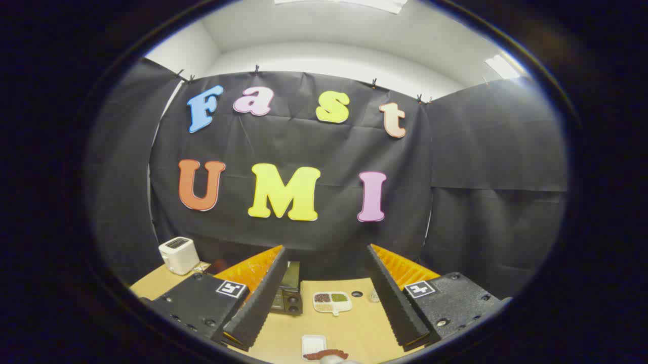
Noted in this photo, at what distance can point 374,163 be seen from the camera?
857 mm

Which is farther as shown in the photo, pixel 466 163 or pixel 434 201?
pixel 434 201

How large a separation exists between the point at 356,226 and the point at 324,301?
46.6cm

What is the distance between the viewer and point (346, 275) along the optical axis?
31.11 inches

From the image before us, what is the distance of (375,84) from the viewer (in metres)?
0.878

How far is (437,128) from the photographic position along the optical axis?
84.2 centimetres

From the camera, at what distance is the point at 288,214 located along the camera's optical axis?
2.536ft

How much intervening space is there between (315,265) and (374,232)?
378 millimetres

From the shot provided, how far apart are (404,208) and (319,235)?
51.1 centimetres

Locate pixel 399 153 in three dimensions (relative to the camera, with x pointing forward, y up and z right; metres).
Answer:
(0.867, 0.200, 0.407)

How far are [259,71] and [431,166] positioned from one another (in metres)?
1.355

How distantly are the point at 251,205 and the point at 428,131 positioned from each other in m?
1.209

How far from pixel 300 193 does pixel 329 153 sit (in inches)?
10.94

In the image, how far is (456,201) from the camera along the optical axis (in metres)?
0.686

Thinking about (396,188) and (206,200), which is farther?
(396,188)

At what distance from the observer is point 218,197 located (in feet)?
2.302

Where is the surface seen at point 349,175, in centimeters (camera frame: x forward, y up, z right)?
(83.1, 5.2, 10.7)

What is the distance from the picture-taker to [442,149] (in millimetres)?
812

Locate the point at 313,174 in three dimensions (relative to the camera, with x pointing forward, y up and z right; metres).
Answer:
(0.808, 0.054, -0.075)

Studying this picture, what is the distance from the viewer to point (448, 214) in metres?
0.729

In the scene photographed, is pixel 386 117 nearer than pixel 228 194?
No
